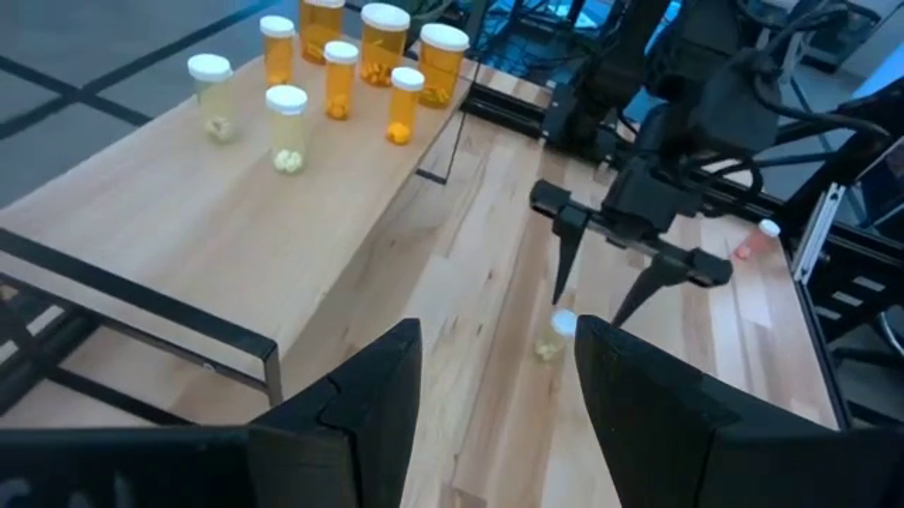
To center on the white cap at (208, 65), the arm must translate left.
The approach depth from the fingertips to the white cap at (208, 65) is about 9.7 inches.
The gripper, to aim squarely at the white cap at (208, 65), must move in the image up.
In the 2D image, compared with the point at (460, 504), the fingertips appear higher.
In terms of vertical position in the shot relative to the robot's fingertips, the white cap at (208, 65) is further up.
